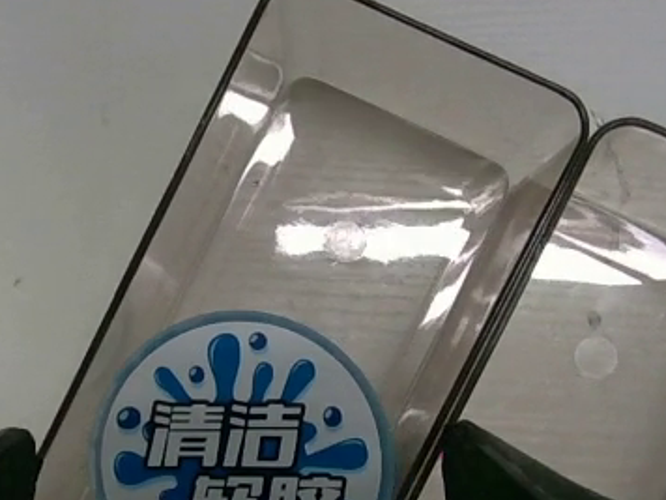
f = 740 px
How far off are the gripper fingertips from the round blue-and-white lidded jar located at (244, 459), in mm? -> The round blue-and-white lidded jar located at (244, 459) sits 4 millimetres from the gripper's fingertips.
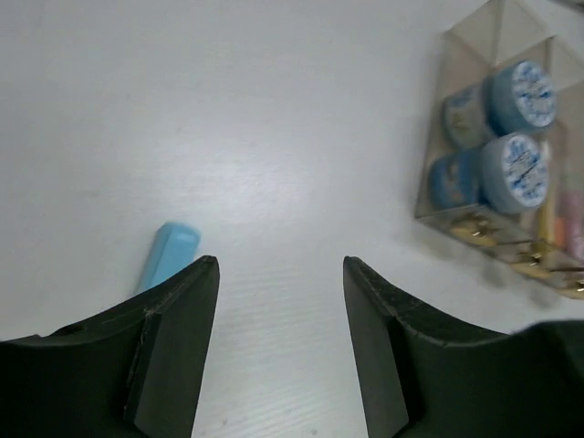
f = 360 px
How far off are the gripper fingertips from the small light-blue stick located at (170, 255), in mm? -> The small light-blue stick located at (170, 255) sits 84 millimetres from the gripper's fingertips.
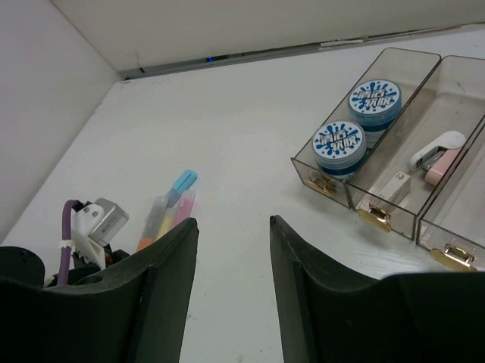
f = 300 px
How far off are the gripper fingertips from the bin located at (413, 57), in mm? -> The bin located at (413, 57) sits 394 millimetres from the gripper's fingertips.
